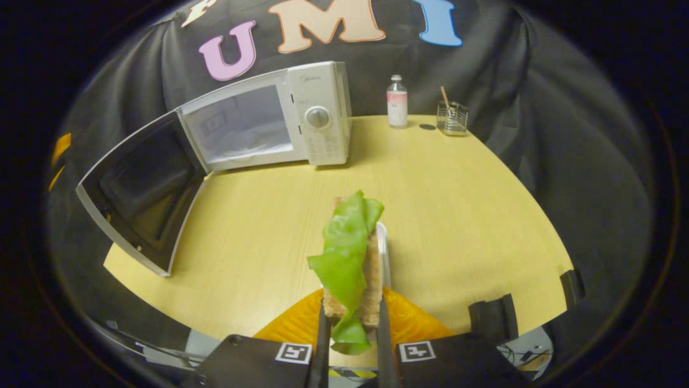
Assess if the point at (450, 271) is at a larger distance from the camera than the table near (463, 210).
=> No
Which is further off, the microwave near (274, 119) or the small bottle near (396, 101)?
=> The small bottle
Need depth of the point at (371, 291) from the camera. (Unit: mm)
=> 111 mm
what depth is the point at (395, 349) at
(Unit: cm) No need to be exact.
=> 6 cm
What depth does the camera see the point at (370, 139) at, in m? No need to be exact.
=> 0.55 m
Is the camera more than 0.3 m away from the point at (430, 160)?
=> Yes
